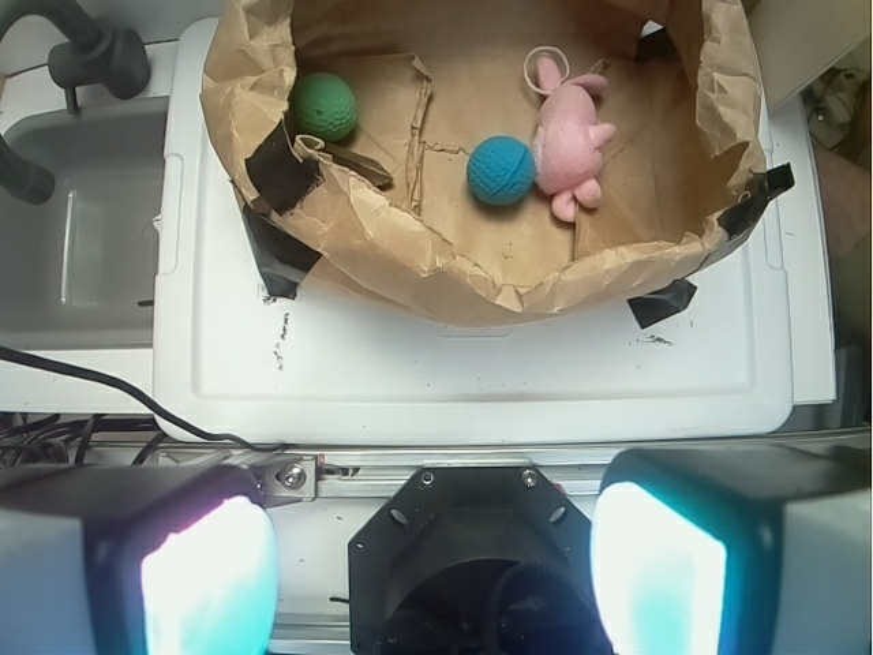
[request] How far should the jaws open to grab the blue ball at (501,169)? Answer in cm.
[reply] 4.0
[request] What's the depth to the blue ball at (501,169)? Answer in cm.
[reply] 25.4
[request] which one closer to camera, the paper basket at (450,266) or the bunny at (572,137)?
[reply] paper basket
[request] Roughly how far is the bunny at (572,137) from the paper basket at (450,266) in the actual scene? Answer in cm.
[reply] 15.3
